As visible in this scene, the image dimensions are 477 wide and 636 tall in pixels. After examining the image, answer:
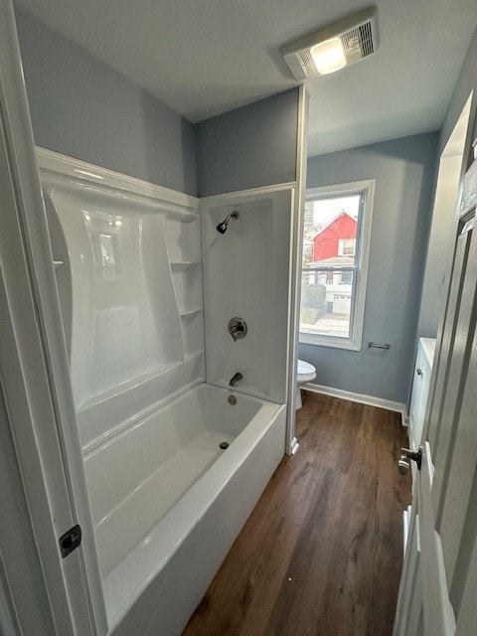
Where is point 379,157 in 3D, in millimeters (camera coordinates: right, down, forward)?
(1245, -1420, 2238)

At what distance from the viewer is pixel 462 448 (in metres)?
0.44

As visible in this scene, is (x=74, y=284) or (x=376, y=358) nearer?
(x=74, y=284)

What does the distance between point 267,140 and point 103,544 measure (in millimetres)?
2485

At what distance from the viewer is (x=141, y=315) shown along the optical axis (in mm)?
1688

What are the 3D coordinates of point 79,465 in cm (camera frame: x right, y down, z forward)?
(-32, 30, 51)

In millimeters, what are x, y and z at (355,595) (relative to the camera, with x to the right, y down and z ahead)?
(529, 1259, 1146)

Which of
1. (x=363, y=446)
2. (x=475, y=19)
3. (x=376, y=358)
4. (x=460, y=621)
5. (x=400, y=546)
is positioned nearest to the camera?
(x=460, y=621)

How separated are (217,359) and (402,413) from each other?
1.86m

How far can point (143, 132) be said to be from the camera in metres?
1.54

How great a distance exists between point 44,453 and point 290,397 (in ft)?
5.43

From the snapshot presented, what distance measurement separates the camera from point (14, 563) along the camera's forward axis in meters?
0.42

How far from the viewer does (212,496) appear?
1143 mm

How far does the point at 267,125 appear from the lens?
5.31 feet

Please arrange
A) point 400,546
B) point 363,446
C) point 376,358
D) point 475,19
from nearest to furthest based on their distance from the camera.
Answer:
point 475,19 < point 400,546 < point 363,446 < point 376,358

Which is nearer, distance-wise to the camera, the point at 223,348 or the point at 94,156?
the point at 94,156

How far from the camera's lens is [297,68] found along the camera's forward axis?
4.37 feet

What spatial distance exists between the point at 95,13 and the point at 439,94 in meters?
1.94

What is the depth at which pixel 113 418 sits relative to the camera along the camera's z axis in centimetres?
155

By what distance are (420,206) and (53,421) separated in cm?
279

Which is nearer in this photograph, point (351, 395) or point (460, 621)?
point (460, 621)

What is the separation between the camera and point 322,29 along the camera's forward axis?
113 cm

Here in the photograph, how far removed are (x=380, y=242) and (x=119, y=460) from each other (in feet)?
8.88
